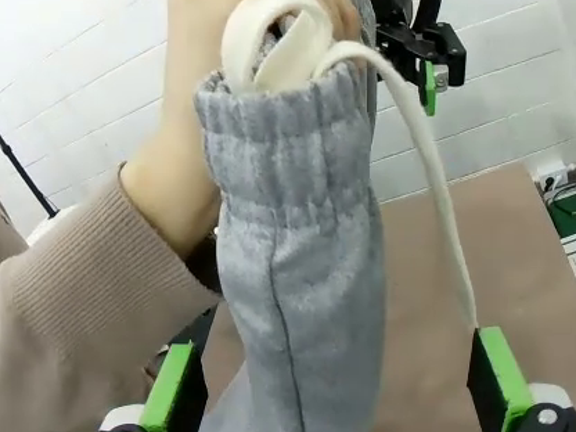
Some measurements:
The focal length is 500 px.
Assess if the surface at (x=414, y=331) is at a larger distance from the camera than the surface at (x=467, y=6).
no

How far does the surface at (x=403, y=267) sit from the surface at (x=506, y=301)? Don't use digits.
one hundred eighty-five millimetres

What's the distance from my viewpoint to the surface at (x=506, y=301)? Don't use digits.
six hundred twenty-one millimetres

